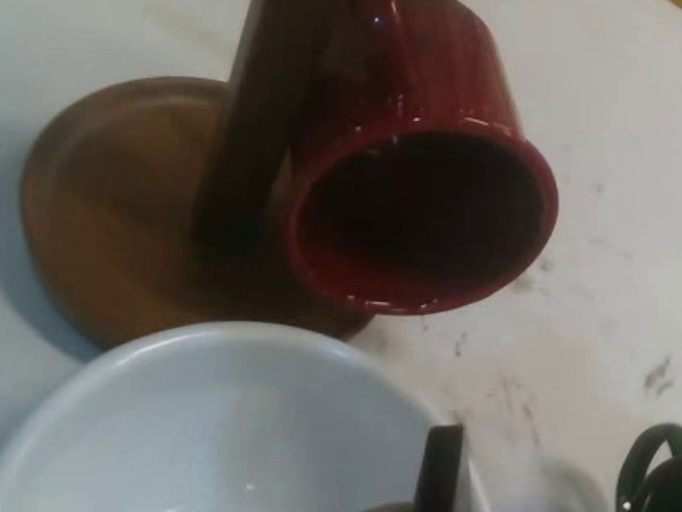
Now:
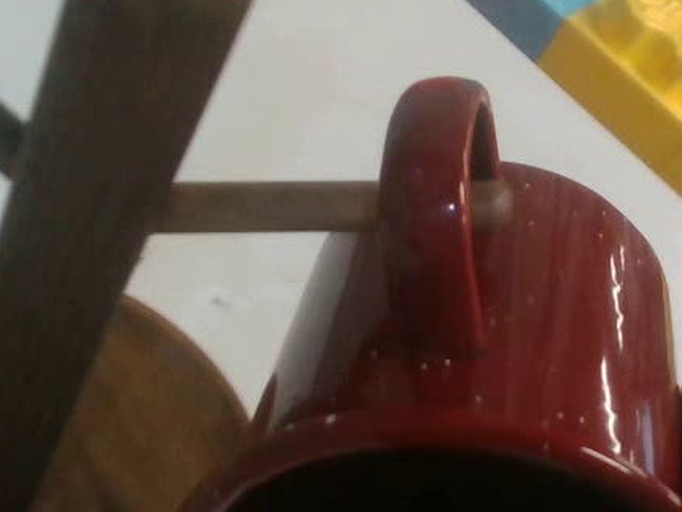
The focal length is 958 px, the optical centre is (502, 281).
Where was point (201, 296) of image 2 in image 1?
hidden
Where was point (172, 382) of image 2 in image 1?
hidden
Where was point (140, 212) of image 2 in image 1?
out of view
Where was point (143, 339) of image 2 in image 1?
hidden
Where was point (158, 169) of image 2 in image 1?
out of view
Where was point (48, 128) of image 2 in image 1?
out of view
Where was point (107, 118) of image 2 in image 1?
out of view
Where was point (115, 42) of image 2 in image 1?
out of view
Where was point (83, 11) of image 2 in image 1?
out of view
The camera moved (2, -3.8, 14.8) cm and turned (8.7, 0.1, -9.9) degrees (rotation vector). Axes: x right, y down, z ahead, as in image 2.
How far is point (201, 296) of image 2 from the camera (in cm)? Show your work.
In image 1: hidden, so can't triangulate
Depth by eye ~ 34.8 cm
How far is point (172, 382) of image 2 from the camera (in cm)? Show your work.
In image 1: hidden, so can't triangulate
Depth by eye ~ 28.8 cm
